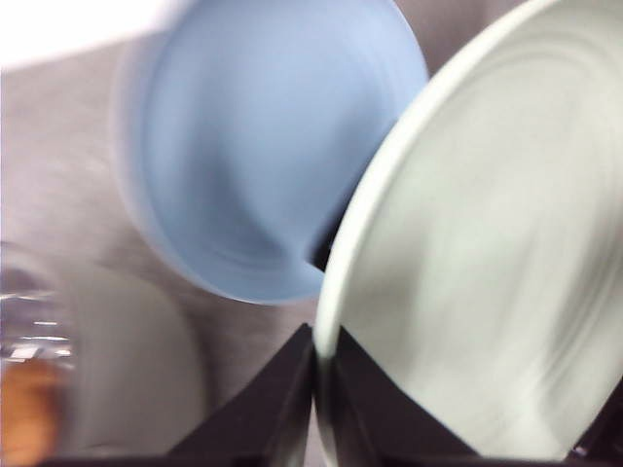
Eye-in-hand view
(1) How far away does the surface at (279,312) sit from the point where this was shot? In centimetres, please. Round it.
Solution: 36
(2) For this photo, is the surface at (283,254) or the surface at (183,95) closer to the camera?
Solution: surface at (183,95)
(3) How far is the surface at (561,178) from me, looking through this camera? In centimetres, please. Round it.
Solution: 16
